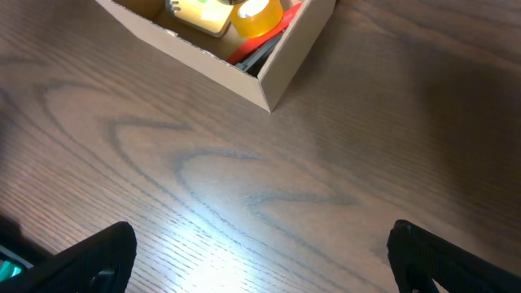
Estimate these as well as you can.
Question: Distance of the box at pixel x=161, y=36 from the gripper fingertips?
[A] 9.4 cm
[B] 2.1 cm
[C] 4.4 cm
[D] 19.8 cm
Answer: D

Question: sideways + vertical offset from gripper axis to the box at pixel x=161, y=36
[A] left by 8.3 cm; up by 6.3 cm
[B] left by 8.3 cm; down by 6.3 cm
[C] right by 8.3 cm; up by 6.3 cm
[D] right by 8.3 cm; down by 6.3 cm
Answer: A

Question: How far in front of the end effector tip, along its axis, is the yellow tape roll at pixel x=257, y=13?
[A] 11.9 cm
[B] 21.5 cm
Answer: B

